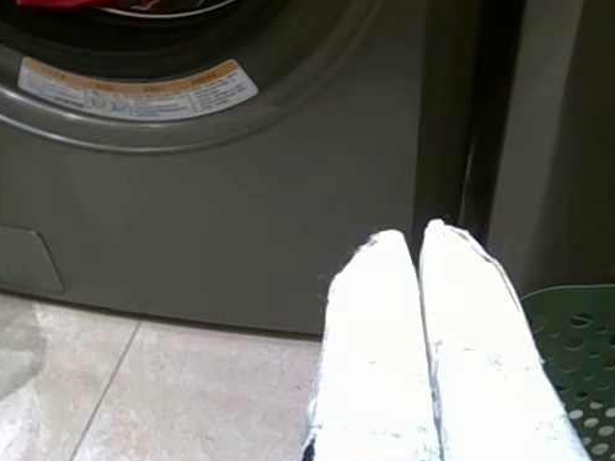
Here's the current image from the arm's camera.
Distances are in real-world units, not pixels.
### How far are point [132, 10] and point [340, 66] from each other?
276 mm.

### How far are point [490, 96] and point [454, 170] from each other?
82 mm.

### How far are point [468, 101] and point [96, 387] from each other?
549 mm.

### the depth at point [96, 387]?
941 mm.

